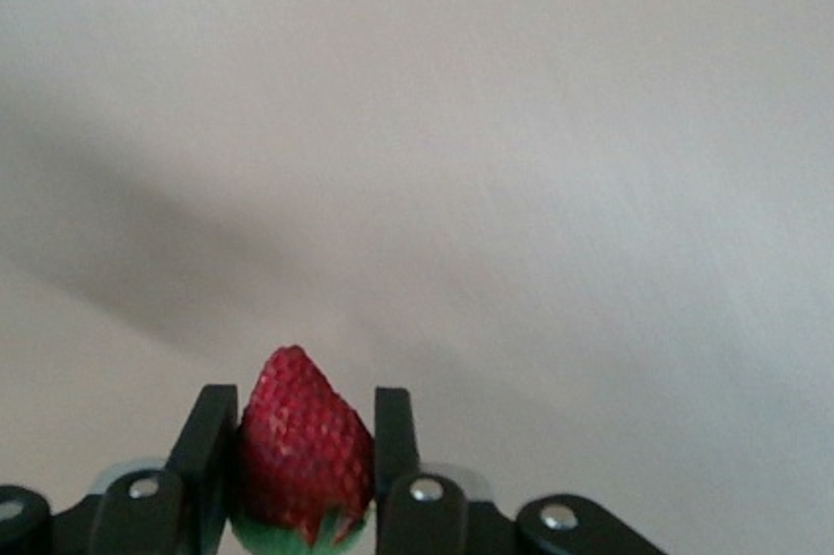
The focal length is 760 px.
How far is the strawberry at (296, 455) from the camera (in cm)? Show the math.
Physical span ≈ 2.5 cm
Endpoints: (236, 454), (372, 458)
Span in the image = √((372 - 236)² + (458 - 454)²) = 136 px
Depth = focal length × physical span / span in the image = 760 × 2.5 / 136 = 14.0 cm
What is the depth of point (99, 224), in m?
0.22
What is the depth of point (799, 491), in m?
0.24
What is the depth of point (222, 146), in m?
0.22
